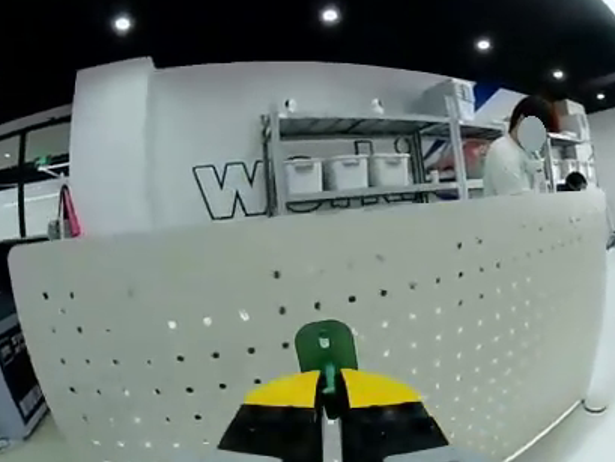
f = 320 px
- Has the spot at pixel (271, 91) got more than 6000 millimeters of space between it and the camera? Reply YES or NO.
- NO
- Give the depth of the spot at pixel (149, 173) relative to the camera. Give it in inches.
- I'd estimate 88 inches.
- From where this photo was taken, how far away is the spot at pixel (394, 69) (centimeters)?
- Roughly 293 centimeters.
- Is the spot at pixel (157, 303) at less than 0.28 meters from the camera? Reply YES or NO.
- YES
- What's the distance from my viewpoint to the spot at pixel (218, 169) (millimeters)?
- That's 2526 millimeters.
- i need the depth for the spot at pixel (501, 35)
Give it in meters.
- Around 2.45 meters.
